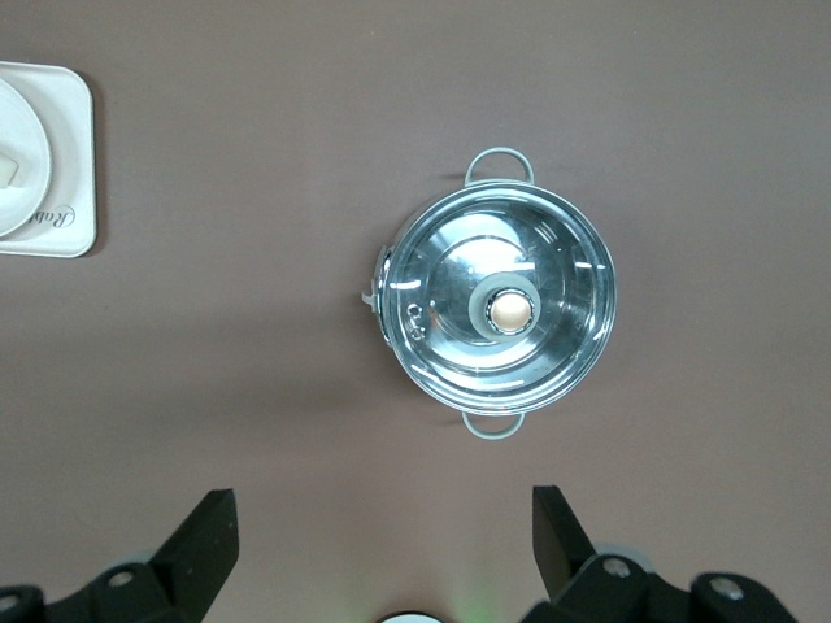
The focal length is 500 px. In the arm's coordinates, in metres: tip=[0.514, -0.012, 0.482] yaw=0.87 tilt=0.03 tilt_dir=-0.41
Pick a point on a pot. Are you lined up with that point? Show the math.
Pot: pixel (491, 299)
Going straight down, the gripper lands at: (401, 318)
Error right in the picture ≈ 0.086 m
Error up in the picture ≈ 0.027 m
Picture right, in the arm's axes = (cos(yaw), sin(yaw)) = (cos(0.87), sin(0.87)) = (0.645, 0.764)
Picture up, in the arm's axes = (-sin(yaw), cos(yaw)) = (-0.764, 0.645)
Move = error right × picture right + error up × picture up = 0.086 × (0.645, 0.764) + 0.027 × (-0.764, 0.645) = (0.035, 0.083) m
Goal = tip + move = (0.514, -0.012) + (0.035, 0.083) = (0.549, 0.071) m
Distance to move = √(0.035² + 0.083²) = 0.090 m
Lined up (within 0.02 m)? 0.090 ≥ 0.02, so no
